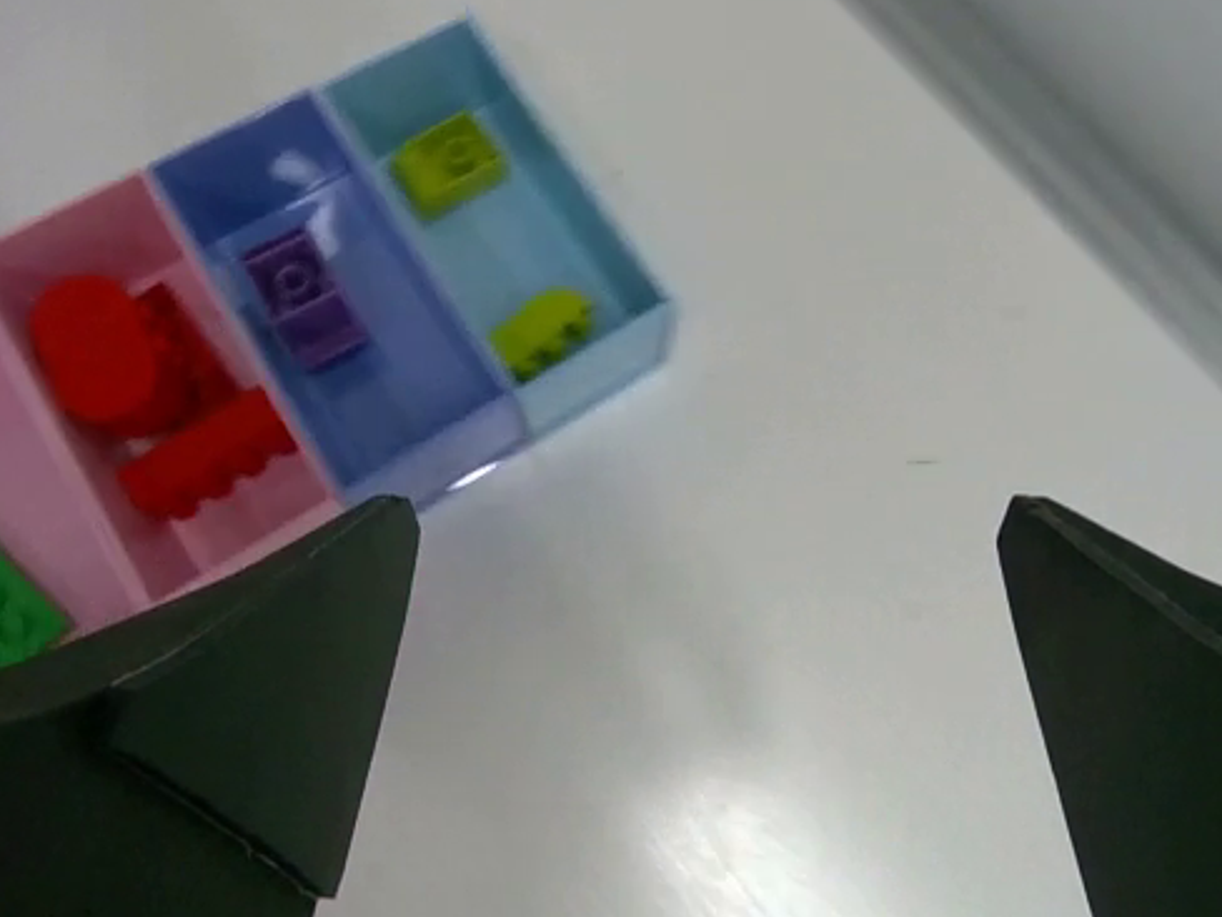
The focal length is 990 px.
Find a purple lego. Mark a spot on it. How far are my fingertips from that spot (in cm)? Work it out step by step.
Where the fingertips would meet: pixel (705, 516), depth ≈ 14.9 cm
Purple lego: pixel (319, 329), depth ≈ 41.8 cm
Ahead = object depth - fingertip depth = 41.8 - 14.9 = 26.9 cm
Right of the fingertips ≈ -17.0 cm
Down from the fingertips ≈ -4.0 cm
Distance = √(ahead² + right² + down²) = √(26.9² + (-17.0)² + (-4.0)²) = 32.1 cm
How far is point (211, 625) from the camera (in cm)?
9.3
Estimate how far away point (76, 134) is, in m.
0.467
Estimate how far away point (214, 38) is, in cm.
49.2
